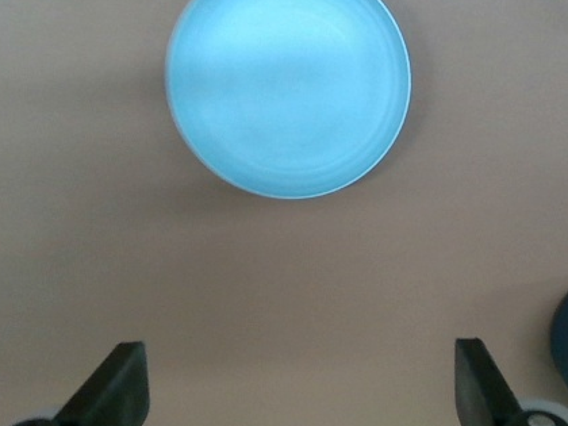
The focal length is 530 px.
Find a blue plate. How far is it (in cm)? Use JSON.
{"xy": [287, 65], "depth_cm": 44.6}
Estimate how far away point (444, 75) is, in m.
0.447
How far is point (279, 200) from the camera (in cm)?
48.3
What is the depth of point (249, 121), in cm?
46.0
